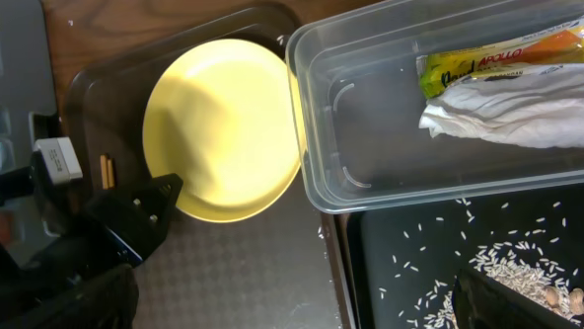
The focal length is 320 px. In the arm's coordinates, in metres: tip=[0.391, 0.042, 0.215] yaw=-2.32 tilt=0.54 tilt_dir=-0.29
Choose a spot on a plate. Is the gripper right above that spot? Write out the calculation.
Plate: at (220, 134)
Where the gripper would land: (351, 224)
Gap right in the image: about -0.139 m
Gap up in the image: about 0.092 m
Image right, in the arm's axes = (cos(yaw), sin(yaw)) = (cos(-2.32), sin(-2.32)) = (-0.681, -0.732)
Image up, in the arm's axes = (-sin(yaw), cos(yaw)) = (0.732, -0.681)
Move = gap right * image right + gap up * image up = -0.139 * (-0.681, -0.732) + 0.092 * (0.732, -0.681) = (0.162, 0.039) m
New position = tip + move = (0.391, 0.042) + (0.162, 0.039) = (0.553, 0.081) m
Length of the move = sqrt(0.162^2 + 0.039^2) = 0.167 m
Lined up (within 0.02 m)? 0.167 >= 0.02, so no
